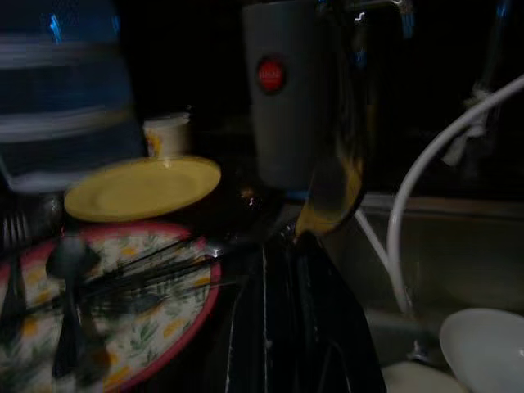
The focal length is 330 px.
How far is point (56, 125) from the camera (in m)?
0.467
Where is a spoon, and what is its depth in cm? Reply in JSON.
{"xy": [71, 258], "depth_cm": 31.8}
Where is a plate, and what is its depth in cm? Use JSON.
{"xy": [110, 194], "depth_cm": 48.3}
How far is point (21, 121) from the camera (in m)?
0.461
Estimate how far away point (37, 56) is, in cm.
44.4
